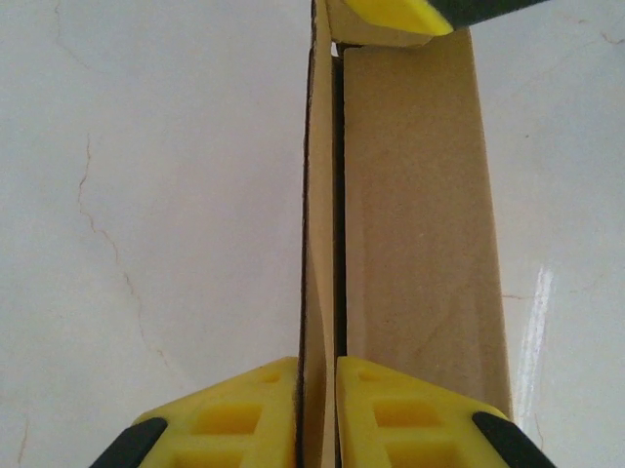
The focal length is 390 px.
Operator: left shift needed to align gripper with the paper box seen at (416, 195)? Write 1 for yes and 0 for no.
Robot: 0
Operator: How far forward must the end effector still travel before its fingertips draw even with the paper box seen at (416, 195)? Roughly is fine. Use a full sentence.
Robot: Ignoring sideways offset, the paper box seen at (416, 195) is ahead of the fingertips along the tool axis by 6 centimeters.
Operator: End effector frame, image vertical: up or down toward the paper box seen at (416, 195)? Use a full sentence.
Robot: Seen from the hand camera, aiming at the paper box seen at (416, 195) calls for a shift up.
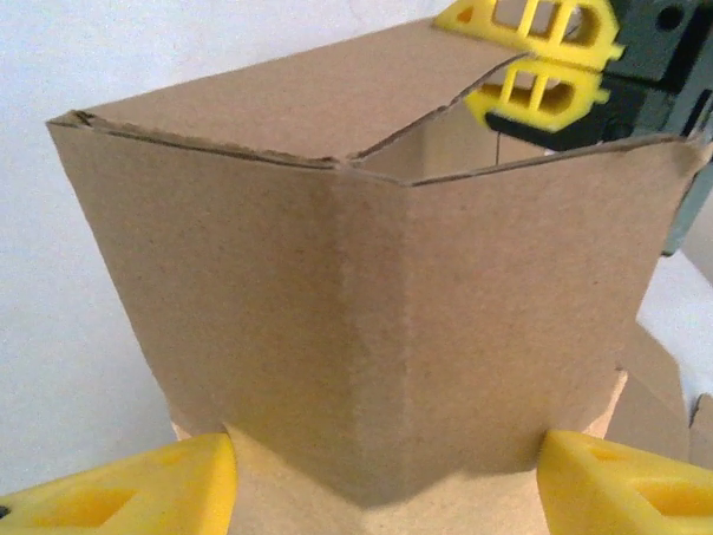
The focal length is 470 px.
Operator: End effector frame, image vertical: up or down toward the paper box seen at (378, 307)? Use a full sentence.
Robot: Seen from the hand camera, aiming at the paper box calls for a shift up.
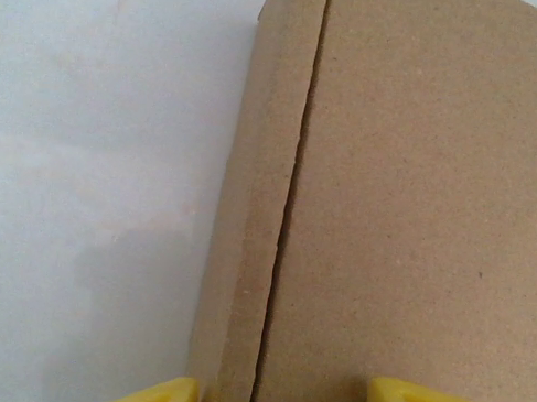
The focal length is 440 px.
Operator: End effector frame, image vertical: up or down toward the paper box seen at (455, 196)? Use a full sentence.
Robot: Seen from the hand camera, aiming at the paper box seen at (455, 196) calls for a shift up.
